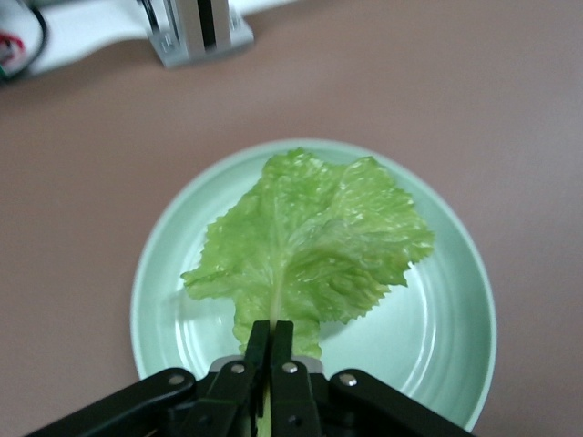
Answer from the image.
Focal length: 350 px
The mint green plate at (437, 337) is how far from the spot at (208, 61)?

26.6 cm.

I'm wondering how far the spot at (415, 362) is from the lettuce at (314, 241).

9.3 cm.

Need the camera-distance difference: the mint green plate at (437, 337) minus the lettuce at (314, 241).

3.4 cm.

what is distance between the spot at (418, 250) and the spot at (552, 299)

12.7 cm.

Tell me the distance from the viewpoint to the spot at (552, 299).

23.1 cm.

